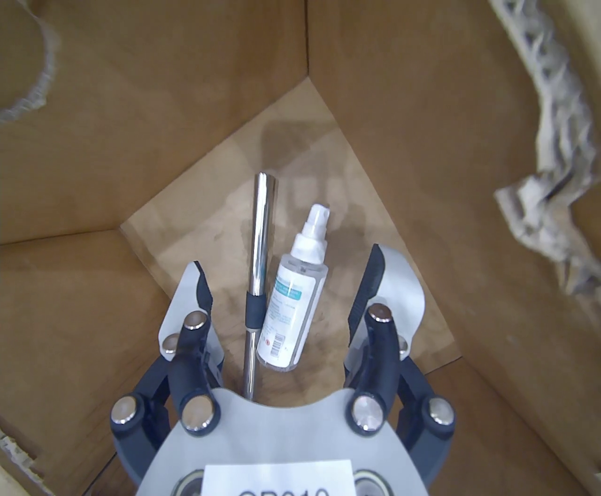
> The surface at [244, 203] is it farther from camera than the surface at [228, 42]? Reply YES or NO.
YES
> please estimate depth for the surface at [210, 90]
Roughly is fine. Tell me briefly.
About 13 centimetres from the camera.
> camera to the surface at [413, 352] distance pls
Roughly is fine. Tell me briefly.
Somewhere near 22 centimetres.
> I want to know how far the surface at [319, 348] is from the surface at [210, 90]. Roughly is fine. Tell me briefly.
Looks like 23 centimetres.
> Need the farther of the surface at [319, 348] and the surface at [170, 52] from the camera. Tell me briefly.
The surface at [319, 348] is farther.
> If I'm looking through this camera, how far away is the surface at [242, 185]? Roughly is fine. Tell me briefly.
Estimated at 20 centimetres.
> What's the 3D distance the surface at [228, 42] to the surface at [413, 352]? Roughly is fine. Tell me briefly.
Somewhere around 28 centimetres.
